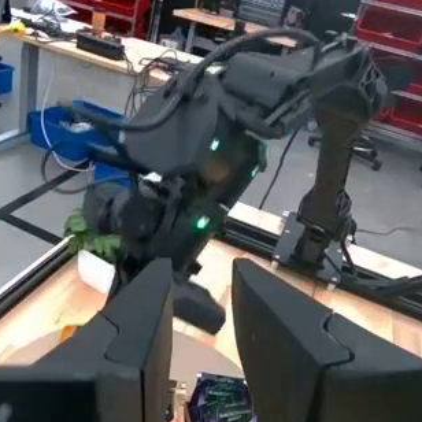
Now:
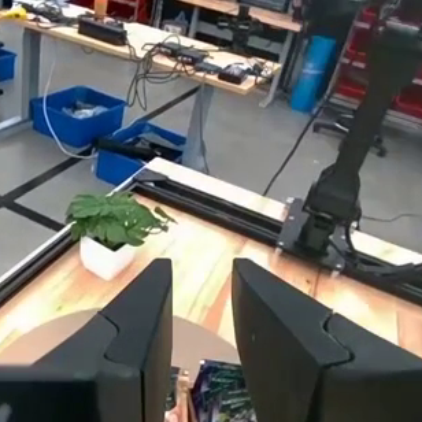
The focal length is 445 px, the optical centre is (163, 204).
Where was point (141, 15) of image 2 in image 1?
[139, 30]
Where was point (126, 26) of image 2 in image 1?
[124, 41]
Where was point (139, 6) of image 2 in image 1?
[136, 21]
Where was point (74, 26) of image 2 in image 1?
[72, 41]
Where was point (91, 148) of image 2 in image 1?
[88, 161]
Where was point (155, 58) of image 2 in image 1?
[152, 72]
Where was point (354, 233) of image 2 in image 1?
[350, 247]
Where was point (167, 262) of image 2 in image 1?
moved
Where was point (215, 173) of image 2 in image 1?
hidden
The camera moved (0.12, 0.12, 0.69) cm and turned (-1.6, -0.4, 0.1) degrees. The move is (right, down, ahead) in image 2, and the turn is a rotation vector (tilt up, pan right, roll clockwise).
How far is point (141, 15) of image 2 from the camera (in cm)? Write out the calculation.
In image 1: (139, 30)
Lens distortion: small
Without the rotation = (139, 30) rotated by (1.6, 0.4, -0.1) degrees = (142, 16)
Shift in x = 142 - 141 = 1 px, too small to triangulate
Depth ≈ 485.5 cm
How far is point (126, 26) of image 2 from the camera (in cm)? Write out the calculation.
In image 1: (124, 41)
Lens distortion: small
Without the rotation = (124, 41) rotated by (1.6, 0.4, -0.1) degrees = (126, 27)
Shift in y = 27 - 26 = 1 px, too small to triangulate
Depth ≈ 249.3 cm
